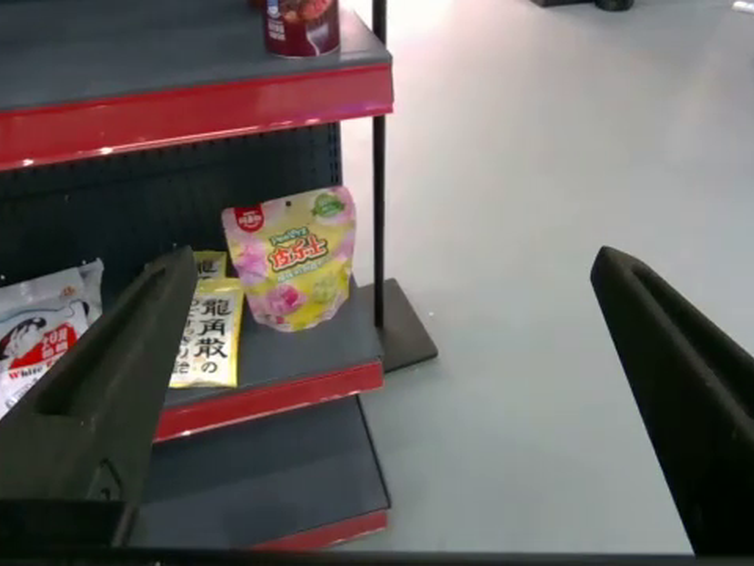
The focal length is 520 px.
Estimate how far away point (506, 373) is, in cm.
134.0
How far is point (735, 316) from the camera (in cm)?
150.1
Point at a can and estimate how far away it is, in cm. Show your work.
Pixel: (310, 41)
Edge pixels: (264, 28), (338, 28)
Span in pixels = 338 - 264 = 74 px
Physical span: about 5.9 cm
Distance from the camera = focal length * physical span / span in pixels = 520 * 5.9 / 74 = 41.5 cm
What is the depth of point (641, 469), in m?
1.169
